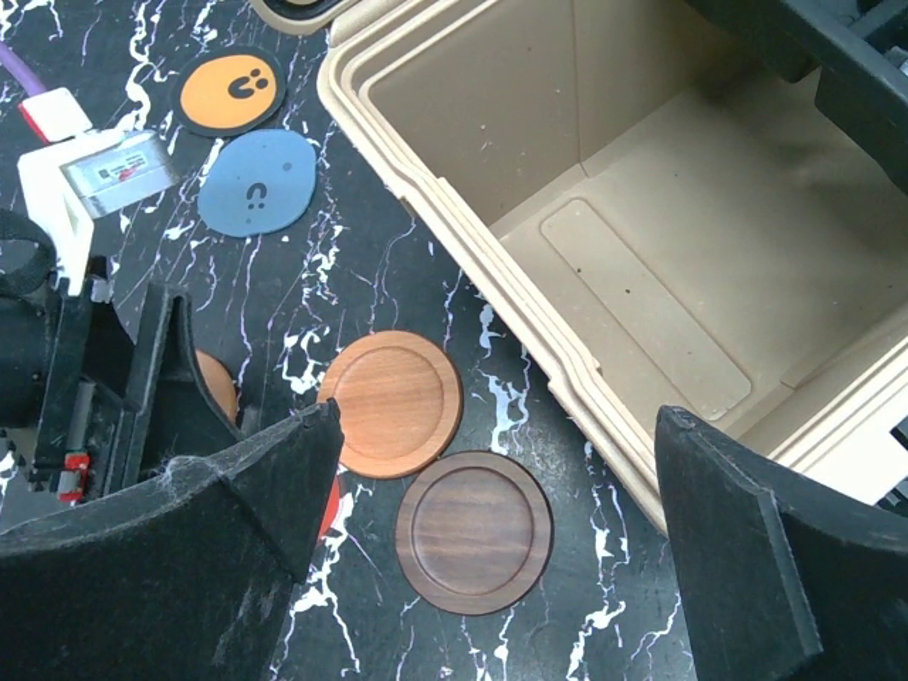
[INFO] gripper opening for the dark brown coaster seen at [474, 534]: 0.089 m.
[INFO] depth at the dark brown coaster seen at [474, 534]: 0.344 m.
